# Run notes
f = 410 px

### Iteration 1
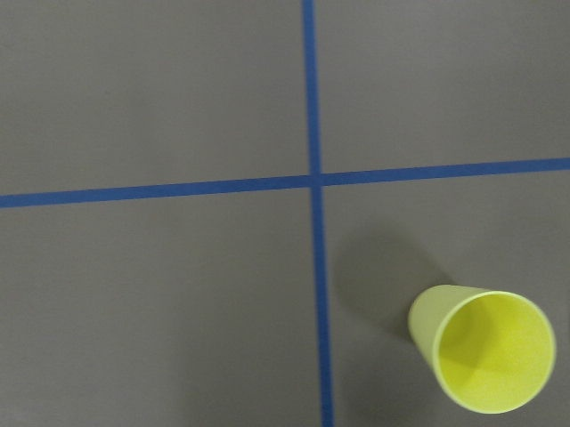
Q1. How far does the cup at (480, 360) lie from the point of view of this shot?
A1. 0.311 metres.

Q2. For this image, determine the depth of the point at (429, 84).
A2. 0.336 metres.

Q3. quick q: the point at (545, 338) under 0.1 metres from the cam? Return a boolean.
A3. False


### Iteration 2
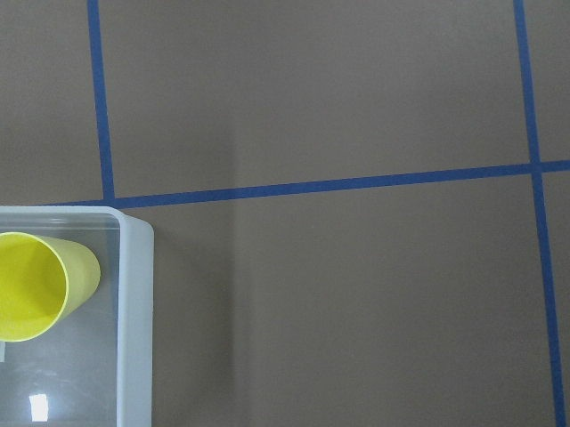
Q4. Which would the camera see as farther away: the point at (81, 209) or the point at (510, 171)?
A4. The point at (510, 171).

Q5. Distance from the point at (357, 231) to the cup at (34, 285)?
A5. 0.279 metres.

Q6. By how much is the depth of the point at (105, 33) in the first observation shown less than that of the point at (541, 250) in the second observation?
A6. 0.050 metres.

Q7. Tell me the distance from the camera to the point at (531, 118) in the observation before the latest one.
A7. 0.337 metres.

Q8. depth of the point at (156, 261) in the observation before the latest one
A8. 0.332 metres.

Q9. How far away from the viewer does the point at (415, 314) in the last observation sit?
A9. 0.376 metres.

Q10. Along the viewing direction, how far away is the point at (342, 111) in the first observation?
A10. 0.334 metres.

